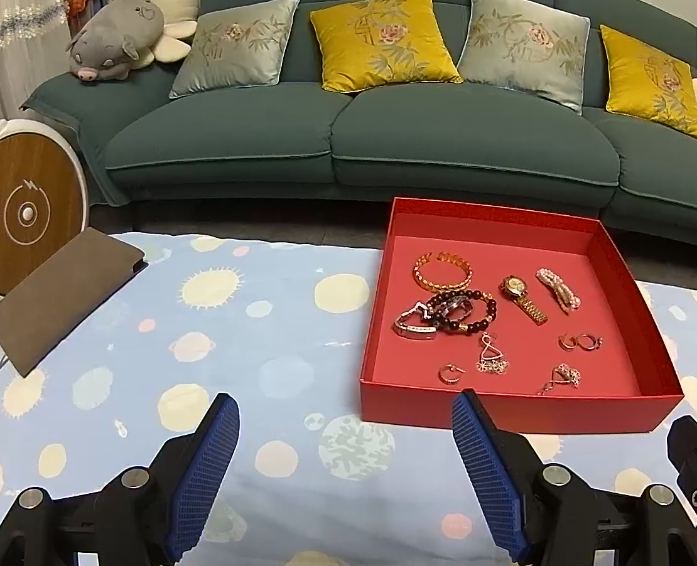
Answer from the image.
distance from camera to point (231, 519)?

20.6 cm or so.

Checking: how far is point (593, 106) from my camera right now?

The depth is 103.0 cm.

Camera-wise, the grey notebook at (63, 298) or the green sofa at (346, 144), which is closer?

Pretty sure it's the grey notebook.

Is it the case that the shallow red box at (509, 414) is closer to the camera than the pearl clip at (557, 288)?

yes

Say how far the grey notebook at (63, 298) is from the shallow red box at (509, 414).

About 45.4 cm apart.

Tell me the distance between the green sofa at (346, 144) and the gold watch at (523, 298).

About 63.4 cm.

